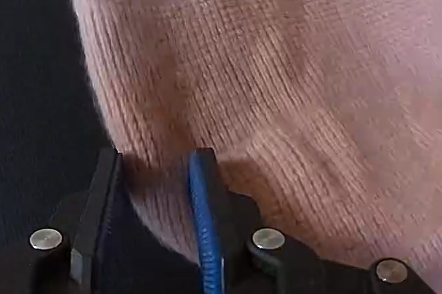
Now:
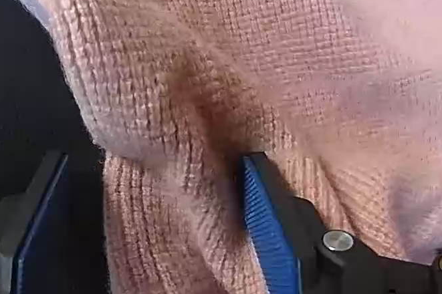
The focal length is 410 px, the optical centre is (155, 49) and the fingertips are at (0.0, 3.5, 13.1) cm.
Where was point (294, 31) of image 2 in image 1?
[430, 5]
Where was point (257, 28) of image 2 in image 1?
[394, 9]
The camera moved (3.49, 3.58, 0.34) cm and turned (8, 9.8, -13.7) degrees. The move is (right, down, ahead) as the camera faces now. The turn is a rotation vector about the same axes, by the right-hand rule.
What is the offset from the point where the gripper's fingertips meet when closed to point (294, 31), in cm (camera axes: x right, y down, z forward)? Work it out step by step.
Same point in image 1: (430, 5)
Lens distortion: large, but it has little effect on this depth
With the camera's turn undone = (430, 5) rotated by (-8, -9.8, 13.7) degrees = (335, 116)
Disparity in y = 116 - 31 = 85 px
Pixels from centre = 116 - 49 = 67 px
Depth = (focal length * move down - pixels from centre * move ahead) / disparity = (410 * 3.58 - 67 * 0.34) / 85 = (1467.8 - 22.78) / 85 = 1445.02 / 85 = 17.0 cm
Right of the camera ~ 6.0 cm
Down from the camera ~ -0.8 cm
From the fingertips = (right, down, depth) - fingertips = (6.0, -0.8, 17.0) - (0.0, 3.5, 13.1) = (6.0, -4.3, 3.9) cm
If I closed now, would that point be between the fingertips? no
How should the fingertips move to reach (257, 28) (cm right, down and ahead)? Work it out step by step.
Same point in image 1: (394, 9)
Lens distortion: large, but it has little effect on this depth
With the camera's turn undone = (394, 9) rotated by (-8, -9.8, 13.7) degrees = (305, 112)
Disparity in y = 112 - 28 = 84 px
Pixels from centre = 112 - 49 = 63 px
Depth = (focal length * move down - pixels from centre * move ahead) / disparity = (410 * 3.58 - 63 * 0.34) / 84 = (1467.8 - 21.42) / 84 = 1446.38 / 84 = 17.2 cm
Right of the camera = (x - centre x) * depth / focal length = (257 - 155) * 17.2 / 410 = 4.3 cm
Down from the camera = (y - centre y) * depth / focal length = (28 - 49) * 17.2 / 410 = -0.9 cm
From the fingertips = (right, down, depth) - fingertips = (4.3, -0.9, 17.2) - (0.0, 3.5, 13.1) = (4.3, -4.4, 4.1) cm
If I closed now, would that point be between the fingertips? no
